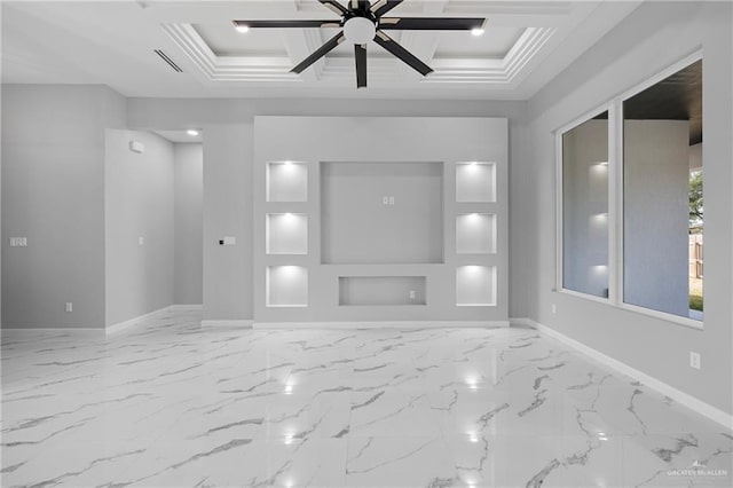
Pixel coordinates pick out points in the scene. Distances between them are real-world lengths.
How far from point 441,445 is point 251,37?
4.54 meters

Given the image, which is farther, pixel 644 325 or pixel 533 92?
pixel 533 92

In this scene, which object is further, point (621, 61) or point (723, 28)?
point (621, 61)

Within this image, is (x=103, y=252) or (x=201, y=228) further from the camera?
(x=201, y=228)

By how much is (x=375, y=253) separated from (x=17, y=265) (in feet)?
15.8

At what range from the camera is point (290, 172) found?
5.96 meters

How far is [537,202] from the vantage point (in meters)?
5.63

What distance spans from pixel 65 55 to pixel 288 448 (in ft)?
16.3

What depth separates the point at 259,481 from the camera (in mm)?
2041

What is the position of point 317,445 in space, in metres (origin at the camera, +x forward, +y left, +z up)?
(2.40, 0.29, -1.20)

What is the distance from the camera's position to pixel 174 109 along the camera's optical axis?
5.86 meters

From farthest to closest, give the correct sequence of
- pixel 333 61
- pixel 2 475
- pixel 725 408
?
pixel 333 61 > pixel 725 408 > pixel 2 475

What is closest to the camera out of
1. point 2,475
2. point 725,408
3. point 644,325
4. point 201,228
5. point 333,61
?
point 2,475

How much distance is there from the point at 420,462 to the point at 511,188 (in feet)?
15.1

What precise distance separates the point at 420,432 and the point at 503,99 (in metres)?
4.98

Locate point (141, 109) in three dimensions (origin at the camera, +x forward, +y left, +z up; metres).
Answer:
(5.85, 3.27, 1.96)

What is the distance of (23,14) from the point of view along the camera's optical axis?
3727mm

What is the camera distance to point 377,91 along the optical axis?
5531 millimetres

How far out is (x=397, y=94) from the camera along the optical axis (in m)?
5.65

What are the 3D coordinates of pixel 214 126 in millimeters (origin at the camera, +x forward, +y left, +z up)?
(5875, 2218, 1715)

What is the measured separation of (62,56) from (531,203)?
617 cm

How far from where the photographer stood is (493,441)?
96.3 inches

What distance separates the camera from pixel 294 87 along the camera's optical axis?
5.41 meters
